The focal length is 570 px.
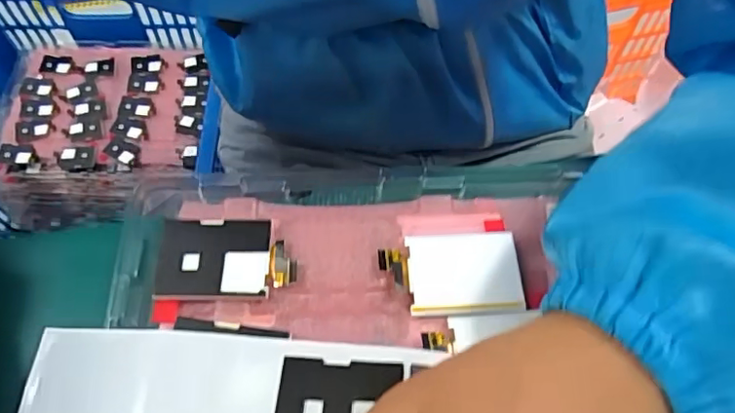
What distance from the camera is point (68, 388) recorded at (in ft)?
0.728

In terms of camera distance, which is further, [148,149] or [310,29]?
[148,149]

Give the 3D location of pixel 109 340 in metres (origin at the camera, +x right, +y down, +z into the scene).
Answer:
(-0.104, 0.054, 0.229)

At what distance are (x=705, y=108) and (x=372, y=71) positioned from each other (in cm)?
25.3

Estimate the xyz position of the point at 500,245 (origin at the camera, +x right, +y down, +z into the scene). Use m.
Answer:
(0.058, 0.017, 0.248)

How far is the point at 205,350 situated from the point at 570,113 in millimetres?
414

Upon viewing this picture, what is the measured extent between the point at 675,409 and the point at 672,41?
20.2 centimetres

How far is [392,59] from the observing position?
425 millimetres

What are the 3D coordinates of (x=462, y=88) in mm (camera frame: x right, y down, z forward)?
(73, -91, 439)

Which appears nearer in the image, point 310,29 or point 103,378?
point 103,378

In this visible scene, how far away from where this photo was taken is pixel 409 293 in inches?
9.32

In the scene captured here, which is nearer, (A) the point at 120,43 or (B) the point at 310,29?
(B) the point at 310,29

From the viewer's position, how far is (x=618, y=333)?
17.3cm

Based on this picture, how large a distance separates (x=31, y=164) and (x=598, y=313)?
84.9 cm

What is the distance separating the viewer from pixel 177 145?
84.2cm

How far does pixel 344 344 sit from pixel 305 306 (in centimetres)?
2.8

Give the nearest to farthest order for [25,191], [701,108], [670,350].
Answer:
[670,350] < [701,108] < [25,191]

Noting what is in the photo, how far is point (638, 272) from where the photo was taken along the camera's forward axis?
17.5cm

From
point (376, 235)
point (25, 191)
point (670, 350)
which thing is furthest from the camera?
point (25, 191)

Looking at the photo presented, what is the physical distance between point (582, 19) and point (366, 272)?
0.338 metres

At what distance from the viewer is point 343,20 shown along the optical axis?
39.2cm

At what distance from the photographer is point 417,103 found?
43.9 centimetres

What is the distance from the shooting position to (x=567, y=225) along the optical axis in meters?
0.197
